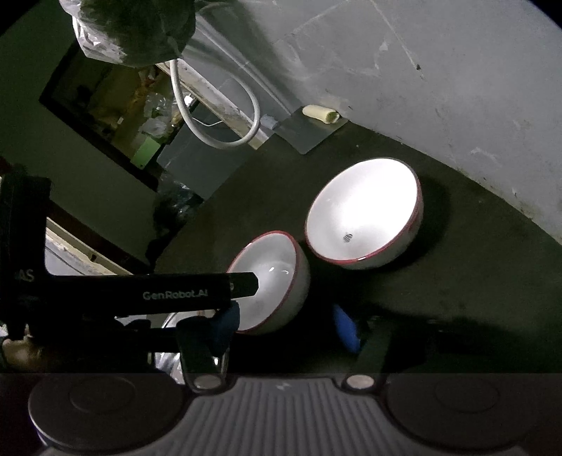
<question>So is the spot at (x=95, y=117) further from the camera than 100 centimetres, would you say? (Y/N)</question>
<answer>Y.</answer>
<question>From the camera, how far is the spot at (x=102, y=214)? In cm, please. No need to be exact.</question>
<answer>Estimated at 146 centimetres.</answer>
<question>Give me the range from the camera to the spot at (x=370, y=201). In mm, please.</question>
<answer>Looks like 162 millimetres.</answer>
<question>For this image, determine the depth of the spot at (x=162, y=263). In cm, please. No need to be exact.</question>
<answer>The spot at (x=162, y=263) sits about 51 centimetres away.</answer>
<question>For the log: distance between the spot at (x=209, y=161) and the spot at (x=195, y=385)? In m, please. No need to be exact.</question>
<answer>1.13 metres</answer>
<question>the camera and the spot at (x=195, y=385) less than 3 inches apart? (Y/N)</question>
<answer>Y.</answer>
